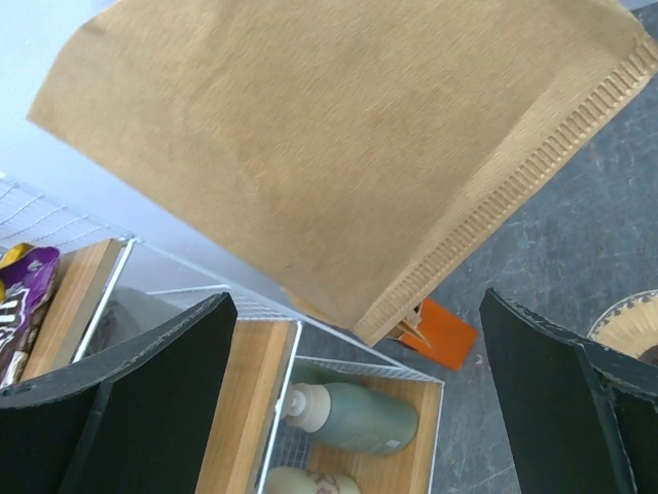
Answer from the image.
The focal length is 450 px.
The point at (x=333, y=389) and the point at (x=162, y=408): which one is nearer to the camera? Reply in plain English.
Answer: Pretty sure it's the point at (x=162, y=408).
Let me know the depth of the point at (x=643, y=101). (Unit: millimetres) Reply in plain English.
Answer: I'd say 517 mm.
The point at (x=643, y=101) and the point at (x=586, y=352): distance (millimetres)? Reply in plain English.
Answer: Estimated: 580 mm.
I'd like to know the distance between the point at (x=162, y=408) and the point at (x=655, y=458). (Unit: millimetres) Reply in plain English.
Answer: Looks like 91 mm.
